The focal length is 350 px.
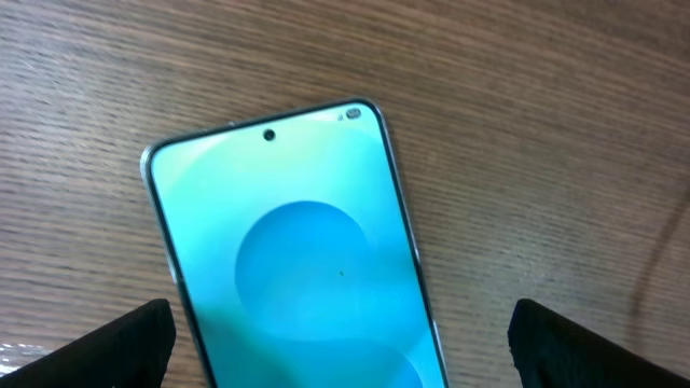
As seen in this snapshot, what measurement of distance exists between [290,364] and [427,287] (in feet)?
0.170

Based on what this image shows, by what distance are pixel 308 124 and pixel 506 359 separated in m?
0.109

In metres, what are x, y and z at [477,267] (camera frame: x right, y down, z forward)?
(0.047, 0.026, 0.124)

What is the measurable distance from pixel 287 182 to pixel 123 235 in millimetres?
54

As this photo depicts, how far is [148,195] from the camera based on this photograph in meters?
0.107

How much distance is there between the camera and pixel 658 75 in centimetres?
13.4

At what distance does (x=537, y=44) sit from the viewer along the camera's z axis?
12.6 cm

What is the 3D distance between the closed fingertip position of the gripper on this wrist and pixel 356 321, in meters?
0.013

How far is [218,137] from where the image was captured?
3.88 inches

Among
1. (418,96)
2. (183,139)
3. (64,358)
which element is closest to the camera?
(64,358)

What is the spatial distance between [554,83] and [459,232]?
66 mm

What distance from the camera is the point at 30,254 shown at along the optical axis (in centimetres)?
10.3

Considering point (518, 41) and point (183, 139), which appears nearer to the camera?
point (183, 139)

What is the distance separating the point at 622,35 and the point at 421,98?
0.085 meters

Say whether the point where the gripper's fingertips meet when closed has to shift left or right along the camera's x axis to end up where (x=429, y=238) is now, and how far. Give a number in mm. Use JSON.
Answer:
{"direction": "right", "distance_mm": 30}

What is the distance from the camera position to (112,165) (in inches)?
4.16

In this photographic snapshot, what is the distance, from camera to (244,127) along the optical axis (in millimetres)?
101

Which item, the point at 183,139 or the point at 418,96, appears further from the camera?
the point at 418,96

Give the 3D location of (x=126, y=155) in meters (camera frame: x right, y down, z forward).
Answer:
(-0.067, -0.012, 0.106)

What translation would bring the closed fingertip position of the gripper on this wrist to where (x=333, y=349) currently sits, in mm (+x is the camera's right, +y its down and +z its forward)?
(-3, 13, 10)

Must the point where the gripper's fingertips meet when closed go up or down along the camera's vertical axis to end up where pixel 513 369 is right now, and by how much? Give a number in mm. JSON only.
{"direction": "down", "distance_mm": 30}

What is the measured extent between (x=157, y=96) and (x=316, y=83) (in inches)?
1.94

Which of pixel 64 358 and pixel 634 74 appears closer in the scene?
pixel 64 358

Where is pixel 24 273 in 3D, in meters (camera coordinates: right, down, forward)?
(-0.095, 0.023, 0.102)

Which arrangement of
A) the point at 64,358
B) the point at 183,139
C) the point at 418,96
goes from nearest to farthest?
the point at 64,358 < the point at 183,139 < the point at 418,96

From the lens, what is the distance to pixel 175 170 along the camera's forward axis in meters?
0.097

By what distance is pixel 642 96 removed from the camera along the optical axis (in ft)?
0.438
